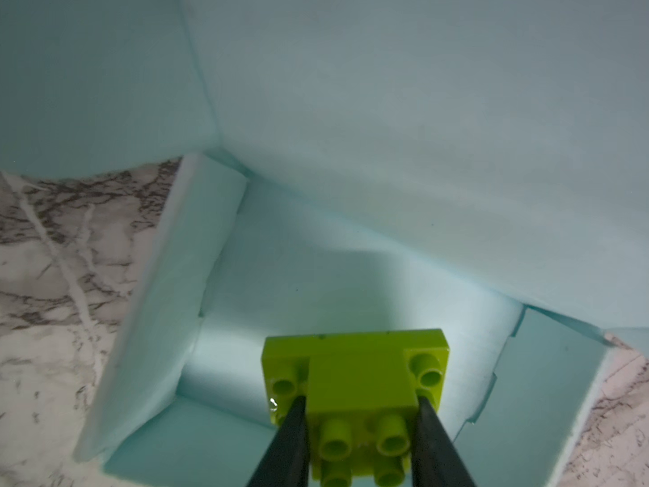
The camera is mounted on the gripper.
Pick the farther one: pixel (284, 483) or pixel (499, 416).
pixel (499, 416)
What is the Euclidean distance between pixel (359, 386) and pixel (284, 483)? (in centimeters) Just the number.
2.8
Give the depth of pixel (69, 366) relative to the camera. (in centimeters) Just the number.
14.3
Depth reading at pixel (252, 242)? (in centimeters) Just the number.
14.1
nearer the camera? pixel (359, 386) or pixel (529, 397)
pixel (359, 386)
